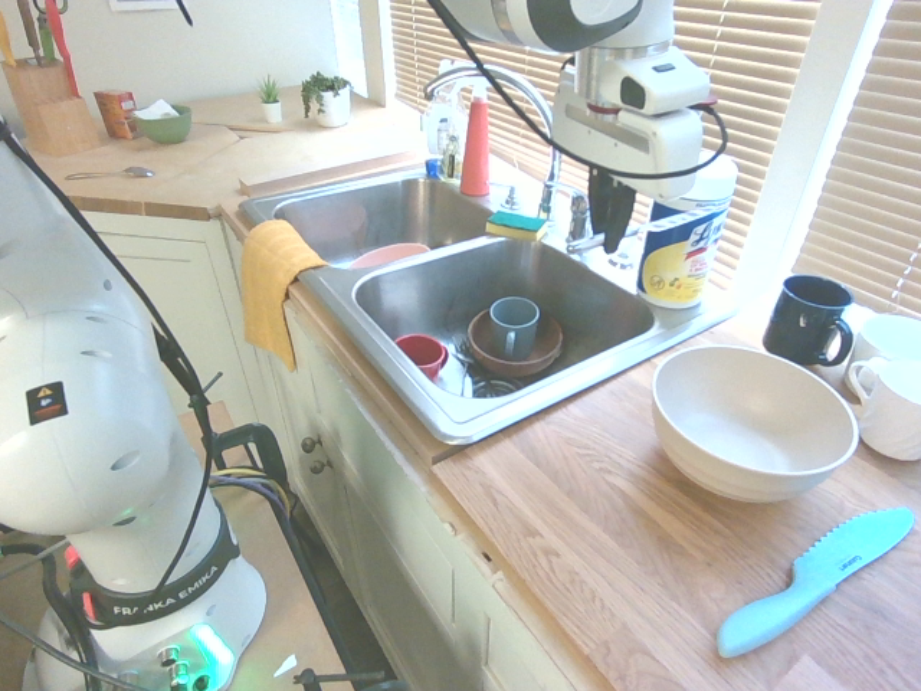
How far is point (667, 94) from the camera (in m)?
0.472
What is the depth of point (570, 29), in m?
0.428
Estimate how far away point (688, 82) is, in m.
0.478
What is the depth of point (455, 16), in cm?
50.6
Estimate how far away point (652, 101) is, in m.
0.473
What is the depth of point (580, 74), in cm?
52.8
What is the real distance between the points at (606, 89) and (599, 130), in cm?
6.4
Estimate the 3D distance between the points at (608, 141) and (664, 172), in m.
0.087
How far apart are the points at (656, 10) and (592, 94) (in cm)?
8.2
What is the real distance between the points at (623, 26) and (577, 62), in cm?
7.7
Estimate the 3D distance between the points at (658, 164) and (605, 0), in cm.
14.5
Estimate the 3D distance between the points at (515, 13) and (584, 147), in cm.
19.6
